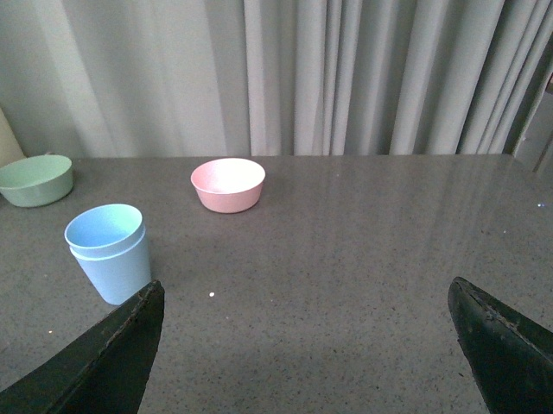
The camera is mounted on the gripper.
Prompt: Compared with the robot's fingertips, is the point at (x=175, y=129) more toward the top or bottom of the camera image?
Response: The point at (x=175, y=129) is closer to the top edge than the robot's fingertips.

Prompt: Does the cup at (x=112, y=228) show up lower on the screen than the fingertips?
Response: No.

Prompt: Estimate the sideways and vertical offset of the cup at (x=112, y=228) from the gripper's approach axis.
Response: You'd move 201 mm to the left and 149 mm down.

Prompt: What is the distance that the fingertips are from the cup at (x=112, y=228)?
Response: It measures 361 mm.

